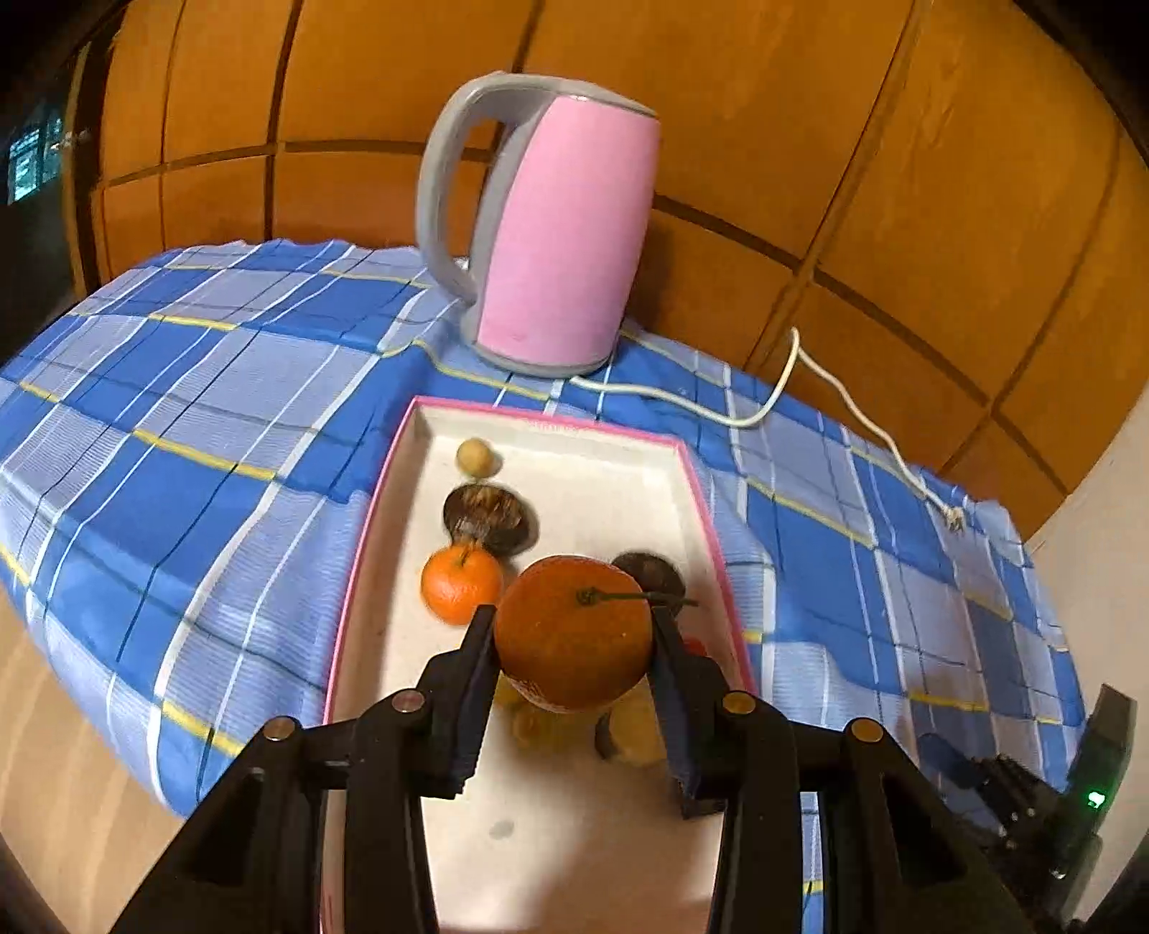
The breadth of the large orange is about 4 cm.
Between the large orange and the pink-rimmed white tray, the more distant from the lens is the pink-rimmed white tray.
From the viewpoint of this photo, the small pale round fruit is 26 cm away.
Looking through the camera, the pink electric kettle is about 28 cm away.
